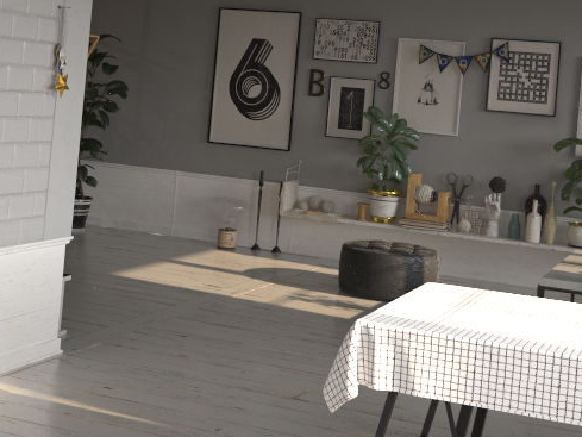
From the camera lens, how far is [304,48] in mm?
9222

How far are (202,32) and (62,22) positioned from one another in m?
4.58

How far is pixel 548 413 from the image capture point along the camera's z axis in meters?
2.92

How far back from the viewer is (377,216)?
28.8 ft

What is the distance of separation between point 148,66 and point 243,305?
357cm

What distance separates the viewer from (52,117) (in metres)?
5.20

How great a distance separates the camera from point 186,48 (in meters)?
9.68

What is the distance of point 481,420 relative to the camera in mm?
4405

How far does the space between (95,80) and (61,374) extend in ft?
17.5

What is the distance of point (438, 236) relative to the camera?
8.89 meters

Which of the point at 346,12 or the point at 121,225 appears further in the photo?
the point at 121,225

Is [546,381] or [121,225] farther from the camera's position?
[121,225]

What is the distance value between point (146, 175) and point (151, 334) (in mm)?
4005

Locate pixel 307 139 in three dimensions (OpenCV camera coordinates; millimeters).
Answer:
(146, -690, 9278)

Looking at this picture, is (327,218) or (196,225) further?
(196,225)

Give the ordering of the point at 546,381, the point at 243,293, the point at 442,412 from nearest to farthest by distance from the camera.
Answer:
the point at 546,381
the point at 442,412
the point at 243,293

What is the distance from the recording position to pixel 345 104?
29.8 ft

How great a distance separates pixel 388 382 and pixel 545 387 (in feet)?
1.47

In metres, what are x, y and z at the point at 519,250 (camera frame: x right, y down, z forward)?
(1.87, 0.26, 8.63)

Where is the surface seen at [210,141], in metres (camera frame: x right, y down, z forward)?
(-0.74, -0.70, 9.63)

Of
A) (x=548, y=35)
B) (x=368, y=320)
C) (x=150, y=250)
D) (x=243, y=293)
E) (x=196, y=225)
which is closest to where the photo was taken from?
(x=368, y=320)

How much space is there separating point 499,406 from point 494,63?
5.96 metres

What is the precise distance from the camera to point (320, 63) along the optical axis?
9.17 meters
